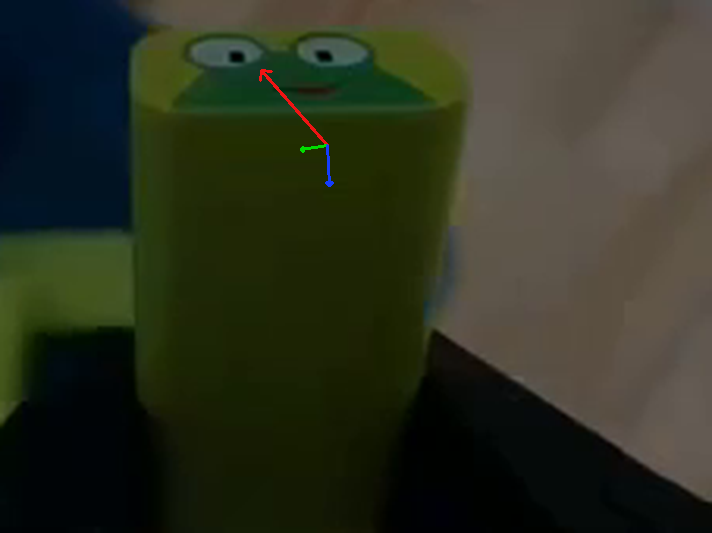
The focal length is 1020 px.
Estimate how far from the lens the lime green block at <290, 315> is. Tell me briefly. About 0.085m.
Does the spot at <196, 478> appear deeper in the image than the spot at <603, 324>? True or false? false
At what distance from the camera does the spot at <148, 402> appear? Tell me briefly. Somewhere near 0.087m.
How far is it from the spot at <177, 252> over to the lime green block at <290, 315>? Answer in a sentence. My estimate is 0.011m.
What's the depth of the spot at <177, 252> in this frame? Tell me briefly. Close to 0.081m.
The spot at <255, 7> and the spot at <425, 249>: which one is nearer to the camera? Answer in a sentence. The spot at <425, 249> is nearer.
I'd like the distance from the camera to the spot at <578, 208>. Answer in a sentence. I'd estimate 0.274m.
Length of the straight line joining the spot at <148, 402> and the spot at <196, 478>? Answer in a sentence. My estimate is 0.009m.
